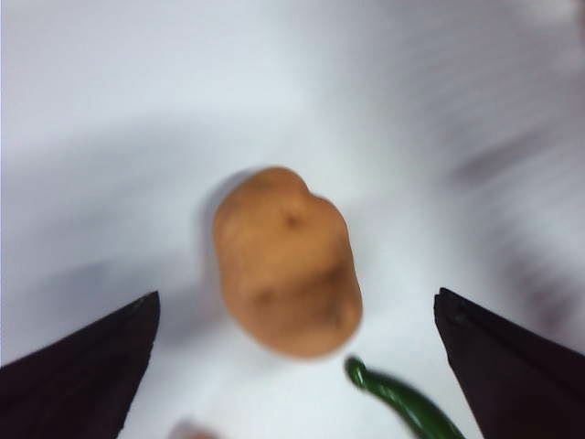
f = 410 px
hand lined up w/ the potato to within 0.02 metres? yes
